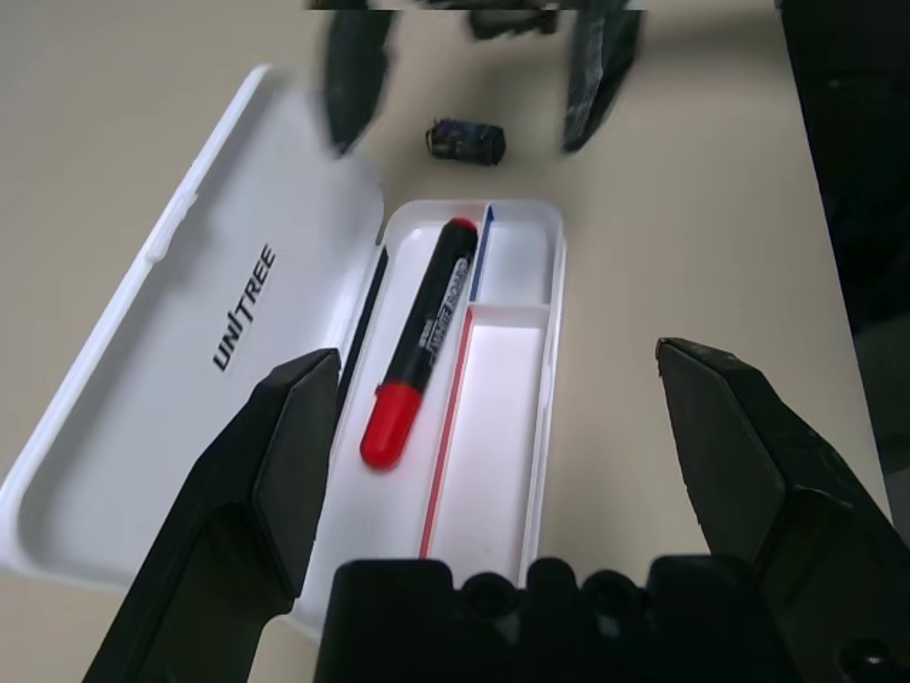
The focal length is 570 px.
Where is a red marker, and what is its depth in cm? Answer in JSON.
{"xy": [400, 394], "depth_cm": 22.2}
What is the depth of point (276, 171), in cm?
22.1
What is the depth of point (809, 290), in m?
0.24
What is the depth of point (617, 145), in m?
0.30
